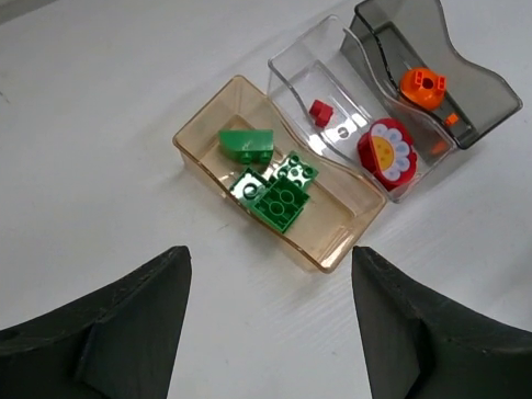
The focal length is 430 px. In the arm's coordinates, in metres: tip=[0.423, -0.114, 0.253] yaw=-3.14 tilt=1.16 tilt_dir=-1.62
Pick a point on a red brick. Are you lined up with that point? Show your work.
Red brick: pixel (320, 110)
Going straight down, the gripper lands at: (243, 297)
Error right in the image ≈ 0.068 m
Error up in the image ≈ 0.173 m
Image right, in the arm's axes = (cos(yaw), sin(yaw)) = (cos(-3.14), sin(-3.14)) = (-1.000, -0.002)
Image up, in the arm's axes = (-sin(yaw), cos(yaw)) = (0.002, -1.000)
Move = error right · image right + error up · image up = 0.068 · (-1.000, -0.002) + 0.173 · (0.002, -1.000) = (-0.068, -0.173) m
New position = tip + move = (0.423, -0.114) + (-0.068, -0.173) = (0.355, -0.287) m
Length of the move = √((-0.068)² + (-0.173)²) = 0.186 m
Lined up (within 0.02 m)? 0.186 ≥ 0.02, so no
